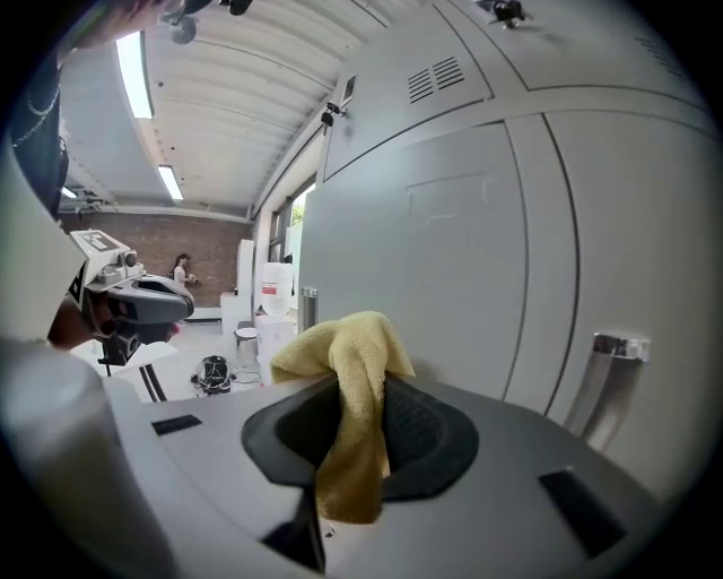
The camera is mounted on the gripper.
What's the length of the vector from point column 289, row 174 to the cloth at column 339, row 345? [m] A rough figure will do. Number only. -> 2.64
Depth reading at the door panel at column 453, row 239? [m] A rough figure will do. Number only. -> 0.11
Estimate depth: point column 421, row 328. [m] A rough figure will do. Number only. -> 0.13
Let me know the depth of the cloth at column 339, row 345. [m] A rough figure will do. Number only. -> 0.10
